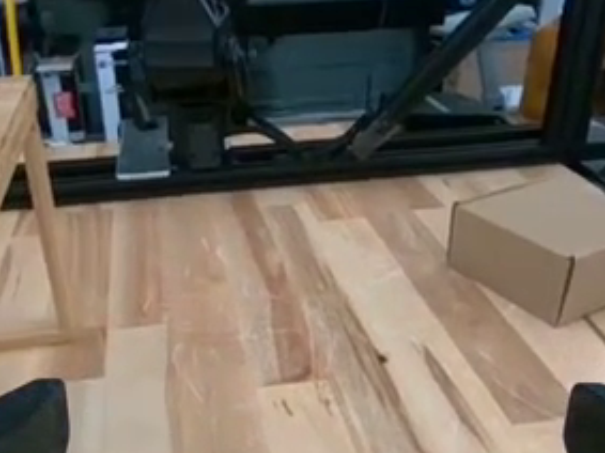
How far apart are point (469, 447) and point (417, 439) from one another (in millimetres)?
27

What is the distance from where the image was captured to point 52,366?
0.43 m

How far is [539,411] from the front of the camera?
0.39 meters

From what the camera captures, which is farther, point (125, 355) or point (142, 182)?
point (142, 182)

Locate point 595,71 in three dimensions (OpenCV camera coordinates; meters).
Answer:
(0.274, -0.144, 0.696)

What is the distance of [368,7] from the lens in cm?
107.1

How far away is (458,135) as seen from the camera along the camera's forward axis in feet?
2.50

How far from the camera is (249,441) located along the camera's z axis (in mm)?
370

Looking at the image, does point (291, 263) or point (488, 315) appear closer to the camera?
point (488, 315)

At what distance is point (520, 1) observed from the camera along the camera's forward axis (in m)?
0.67

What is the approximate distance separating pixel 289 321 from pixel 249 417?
0.341 ft

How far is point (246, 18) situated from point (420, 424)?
0.79 meters

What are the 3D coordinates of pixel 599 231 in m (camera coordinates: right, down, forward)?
(0.197, 0.005, 0.482)

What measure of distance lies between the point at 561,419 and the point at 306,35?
2.840 feet

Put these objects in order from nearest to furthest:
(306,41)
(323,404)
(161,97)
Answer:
1. (323,404)
2. (161,97)
3. (306,41)

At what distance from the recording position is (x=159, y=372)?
16.83 inches

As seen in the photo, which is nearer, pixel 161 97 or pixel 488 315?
pixel 488 315

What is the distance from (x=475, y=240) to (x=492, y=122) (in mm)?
297

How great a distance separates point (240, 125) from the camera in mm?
682

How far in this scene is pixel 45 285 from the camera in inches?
20.82

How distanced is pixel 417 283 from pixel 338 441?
0.602 feet

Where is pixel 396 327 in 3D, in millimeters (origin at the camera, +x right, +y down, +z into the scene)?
(62, 69, 472)

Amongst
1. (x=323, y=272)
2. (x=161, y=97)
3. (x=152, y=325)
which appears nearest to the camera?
(x=152, y=325)
